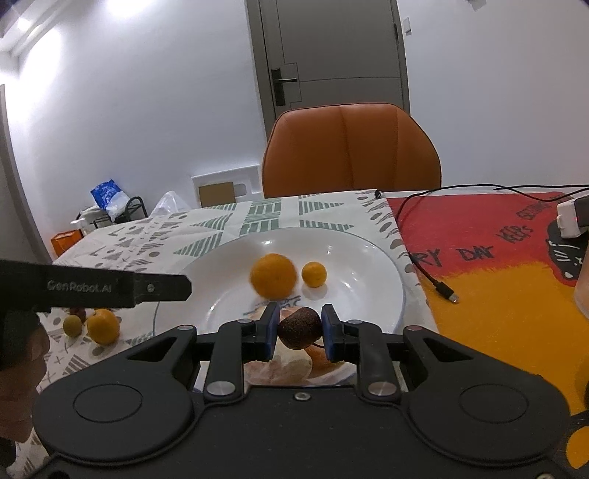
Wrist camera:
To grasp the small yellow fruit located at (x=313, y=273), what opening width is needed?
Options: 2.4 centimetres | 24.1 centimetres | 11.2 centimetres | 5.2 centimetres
2.4 centimetres
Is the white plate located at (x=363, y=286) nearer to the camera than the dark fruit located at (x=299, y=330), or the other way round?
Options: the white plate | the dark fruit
the dark fruit
